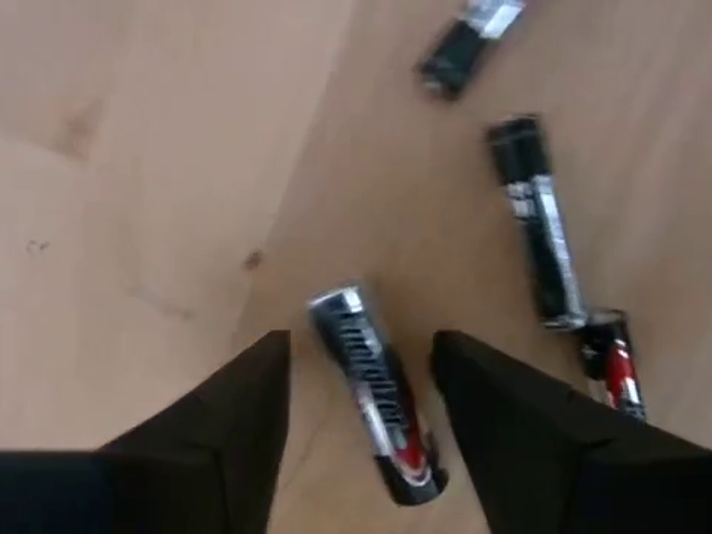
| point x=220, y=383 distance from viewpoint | 3 in |
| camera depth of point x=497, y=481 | 3 in |
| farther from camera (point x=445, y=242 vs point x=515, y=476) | point x=445, y=242 |
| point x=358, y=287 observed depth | 4 in |
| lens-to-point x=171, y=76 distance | 4 in |
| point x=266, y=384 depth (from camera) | 3 in |
